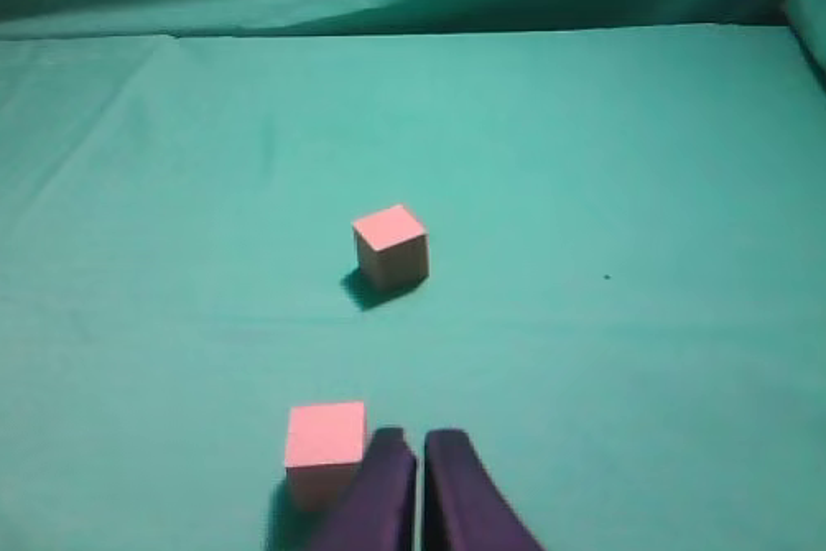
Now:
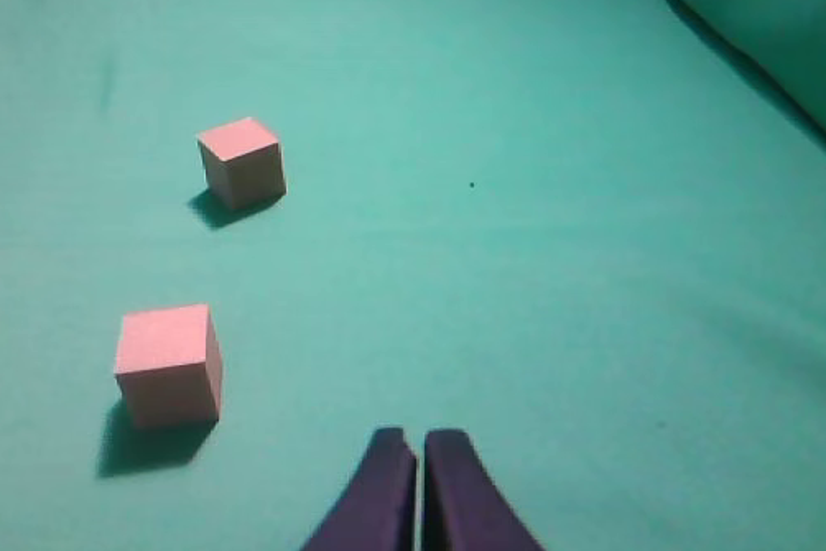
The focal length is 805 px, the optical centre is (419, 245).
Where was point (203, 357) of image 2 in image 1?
[360, 459]
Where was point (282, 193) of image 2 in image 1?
[426, 276]
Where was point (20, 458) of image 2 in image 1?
[200, 529]
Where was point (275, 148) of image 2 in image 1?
[422, 239]
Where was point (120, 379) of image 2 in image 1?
[290, 471]
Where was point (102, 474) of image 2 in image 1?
out of view
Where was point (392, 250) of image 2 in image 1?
[528, 345]
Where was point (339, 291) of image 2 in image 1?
[478, 386]
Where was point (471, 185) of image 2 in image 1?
[604, 277]
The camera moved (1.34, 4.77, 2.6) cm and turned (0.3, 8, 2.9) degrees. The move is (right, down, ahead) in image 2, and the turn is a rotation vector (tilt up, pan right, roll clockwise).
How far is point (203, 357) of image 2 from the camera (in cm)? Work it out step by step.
Match in image 1: (360, 459)
Lens distortion: small
Corrected for the turn = (360, 459) rotated by (-0.3, -8, -2.9) degrees = (256, 473)
Shift in y = 473 - 357 = 116 px
Pixels from centre = 473 - 245 = 228 px
Depth = (focal length * move down - pixels from centre * move ahead) / shift = (805 * 4.77 - 228 * 2.6) / 116 = (3839.85 - 592.8) / 116 = 3247.05 / 116 = 28.0 cm
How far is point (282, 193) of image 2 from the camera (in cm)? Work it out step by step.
Match in image 1: (426, 276)
Lens distortion: small
Corrected for the turn = (426, 276) rotated by (-0.3, -8, -2.9) degrees = (315, 283)
Shift in y = 283 - 193 = 90 px
Pixels from centre = 283 - 245 = 38 px
Depth = (focal length * move down - pixels from centre * move ahead) / shift = (805 * 4.77 - 38 * 2.6) / 90 = (3839.85 - 98.8) / 90 = 3741.05 / 90 = 41.6 cm
